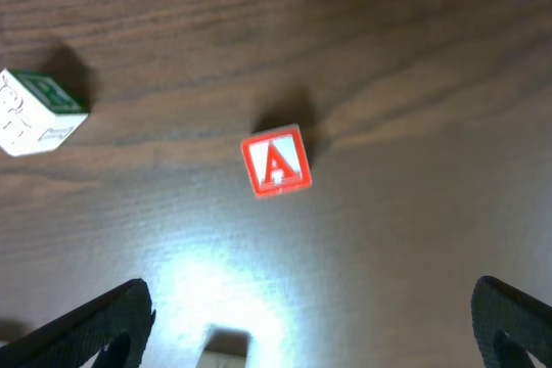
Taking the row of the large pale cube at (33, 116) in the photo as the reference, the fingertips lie below it.
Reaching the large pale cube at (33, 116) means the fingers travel 133mm to the left, 34mm up and 85mm forward.
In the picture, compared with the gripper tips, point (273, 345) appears lower.
